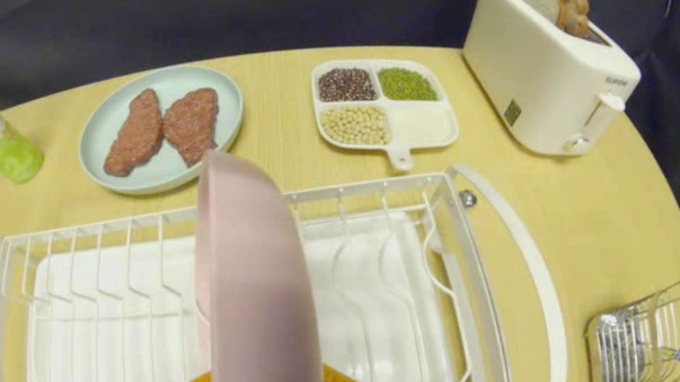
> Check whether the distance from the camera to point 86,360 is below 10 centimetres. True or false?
False.
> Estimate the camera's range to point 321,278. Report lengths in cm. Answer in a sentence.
I'd say 30 centimetres.
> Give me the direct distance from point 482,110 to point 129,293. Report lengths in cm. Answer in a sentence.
My estimate is 48 centimetres.
